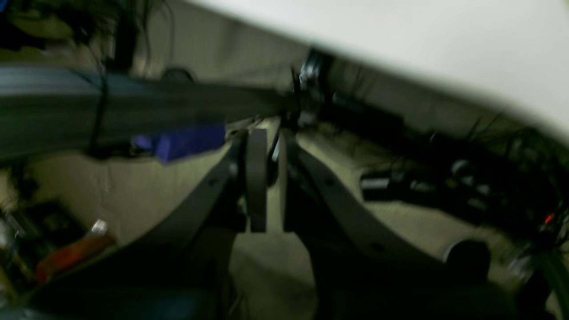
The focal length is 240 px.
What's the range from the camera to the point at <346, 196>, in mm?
~75 mm
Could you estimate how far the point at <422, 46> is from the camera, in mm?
~130 mm
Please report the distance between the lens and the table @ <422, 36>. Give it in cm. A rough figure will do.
~13 cm
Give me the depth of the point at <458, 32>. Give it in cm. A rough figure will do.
~12 cm
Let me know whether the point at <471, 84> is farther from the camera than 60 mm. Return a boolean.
True
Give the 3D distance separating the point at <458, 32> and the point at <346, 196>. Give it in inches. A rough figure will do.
~4 in
